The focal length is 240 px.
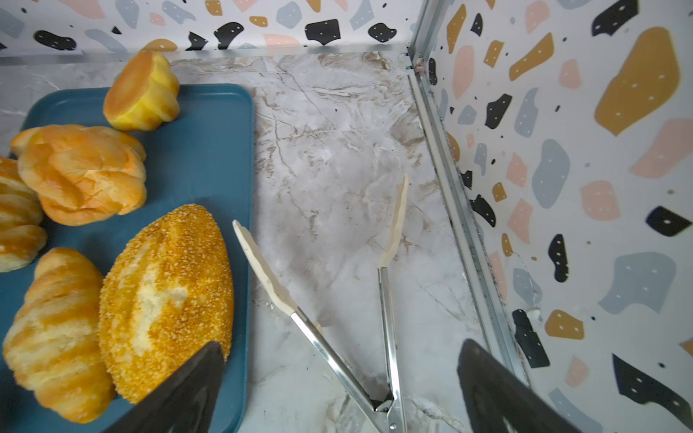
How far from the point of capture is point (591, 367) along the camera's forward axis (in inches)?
8.95

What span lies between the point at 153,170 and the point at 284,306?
0.746ft

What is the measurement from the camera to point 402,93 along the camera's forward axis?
364 millimetres

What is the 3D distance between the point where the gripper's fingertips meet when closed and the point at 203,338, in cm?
15.4

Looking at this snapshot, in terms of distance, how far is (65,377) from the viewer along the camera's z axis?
0.599 feet

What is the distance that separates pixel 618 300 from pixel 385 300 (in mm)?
193

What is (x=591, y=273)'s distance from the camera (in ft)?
0.718

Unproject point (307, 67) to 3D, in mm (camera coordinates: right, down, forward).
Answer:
(-51, -211, 372)

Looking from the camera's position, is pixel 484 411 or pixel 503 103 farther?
pixel 503 103

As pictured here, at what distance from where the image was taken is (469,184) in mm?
356

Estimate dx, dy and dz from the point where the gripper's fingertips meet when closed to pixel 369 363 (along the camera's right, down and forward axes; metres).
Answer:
(0.029, 0.084, 0.140)

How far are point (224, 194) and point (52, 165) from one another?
0.138 metres

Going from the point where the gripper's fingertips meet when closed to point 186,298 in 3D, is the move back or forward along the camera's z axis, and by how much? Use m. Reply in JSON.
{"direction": "forward", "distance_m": 0.100}

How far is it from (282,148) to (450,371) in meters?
0.300

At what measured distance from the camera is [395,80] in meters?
0.372

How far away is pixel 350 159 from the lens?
0.316m

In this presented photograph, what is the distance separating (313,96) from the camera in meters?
0.351

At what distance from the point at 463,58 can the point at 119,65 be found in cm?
49.6

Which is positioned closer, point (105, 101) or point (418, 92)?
point (105, 101)

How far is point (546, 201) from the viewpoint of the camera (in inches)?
9.83

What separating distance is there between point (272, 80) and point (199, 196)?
0.633ft

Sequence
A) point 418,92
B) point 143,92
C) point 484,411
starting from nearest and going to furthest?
point 484,411, point 143,92, point 418,92

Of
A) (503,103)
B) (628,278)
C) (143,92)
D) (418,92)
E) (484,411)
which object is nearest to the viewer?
(484,411)

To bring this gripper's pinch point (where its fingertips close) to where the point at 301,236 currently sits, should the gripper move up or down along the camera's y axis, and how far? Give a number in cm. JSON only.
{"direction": "up", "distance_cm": 2.7}

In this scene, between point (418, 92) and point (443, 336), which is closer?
point (443, 336)

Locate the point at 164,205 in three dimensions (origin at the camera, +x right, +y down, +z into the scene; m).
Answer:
(-0.198, -0.010, 0.272)

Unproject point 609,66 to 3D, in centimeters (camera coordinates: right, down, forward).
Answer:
(21.2, -10.9, 19.1)
